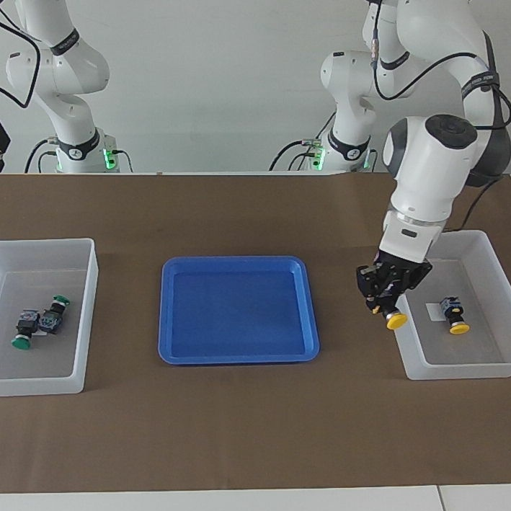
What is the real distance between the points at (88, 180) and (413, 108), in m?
1.39
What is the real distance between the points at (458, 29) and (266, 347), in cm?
66.1
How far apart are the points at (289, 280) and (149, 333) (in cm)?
34.5
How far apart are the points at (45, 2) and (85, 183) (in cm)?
43.1
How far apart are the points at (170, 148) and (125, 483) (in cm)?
147.7
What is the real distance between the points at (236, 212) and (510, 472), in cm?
79.6
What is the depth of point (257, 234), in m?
1.12
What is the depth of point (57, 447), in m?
0.81
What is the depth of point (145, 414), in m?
0.85
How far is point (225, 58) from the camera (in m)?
1.63
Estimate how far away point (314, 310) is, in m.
0.98
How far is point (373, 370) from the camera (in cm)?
91.9
